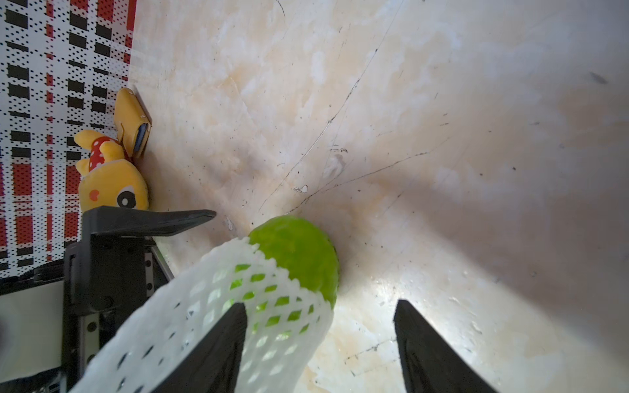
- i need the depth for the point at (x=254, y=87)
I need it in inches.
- I'd say 8.9 in.
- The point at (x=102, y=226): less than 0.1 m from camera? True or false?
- false
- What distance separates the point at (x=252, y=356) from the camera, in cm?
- Depth: 10.7 cm.
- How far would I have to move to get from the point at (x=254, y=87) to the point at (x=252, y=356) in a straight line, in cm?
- My estimate is 21.3 cm.
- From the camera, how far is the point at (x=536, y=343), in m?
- 0.111 m from the camera.
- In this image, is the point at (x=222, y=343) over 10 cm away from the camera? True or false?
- false
